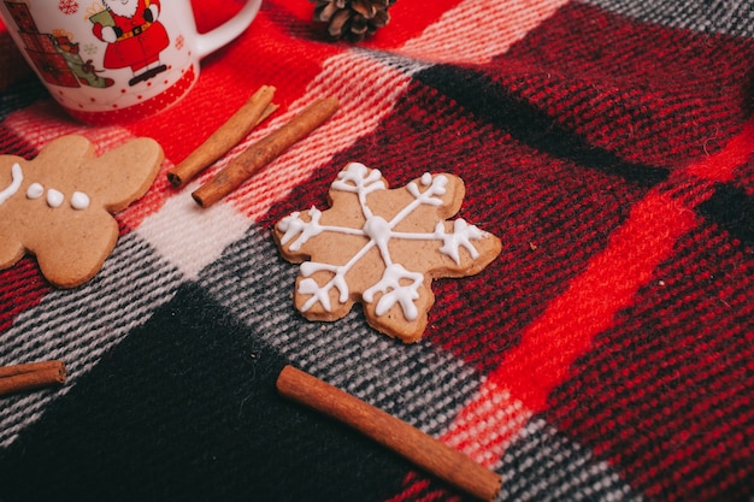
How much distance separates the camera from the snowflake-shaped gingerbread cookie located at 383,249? around 34.5 cm
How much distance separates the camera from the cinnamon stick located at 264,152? around 38.6 cm
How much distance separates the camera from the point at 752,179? around 35.2 cm
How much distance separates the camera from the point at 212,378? around 32.8 cm
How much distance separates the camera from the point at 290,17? around 46.4 cm
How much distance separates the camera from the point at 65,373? around 33.3 cm
